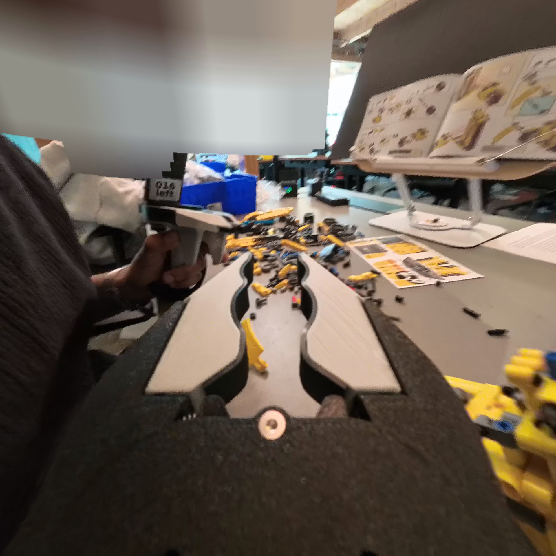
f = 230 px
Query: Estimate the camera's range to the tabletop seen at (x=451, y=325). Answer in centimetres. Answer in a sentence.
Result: From the lens, the tabletop seen at (x=451, y=325) is about 25.1 centimetres away.
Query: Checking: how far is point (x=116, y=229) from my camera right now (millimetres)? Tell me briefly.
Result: Along the camera's viewing axis, point (x=116, y=229) is 1029 millimetres out.
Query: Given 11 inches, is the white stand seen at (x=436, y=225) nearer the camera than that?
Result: No.
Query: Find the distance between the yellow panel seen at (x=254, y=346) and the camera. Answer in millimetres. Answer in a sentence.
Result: Relative to the camera, the yellow panel seen at (x=254, y=346) sits at a depth of 220 millimetres.
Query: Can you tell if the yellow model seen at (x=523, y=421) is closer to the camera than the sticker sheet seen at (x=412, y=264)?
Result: Yes.
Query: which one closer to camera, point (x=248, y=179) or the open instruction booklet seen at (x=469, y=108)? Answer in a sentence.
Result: Out of point (x=248, y=179) and the open instruction booklet seen at (x=469, y=108), closest to the camera is the open instruction booklet seen at (x=469, y=108).
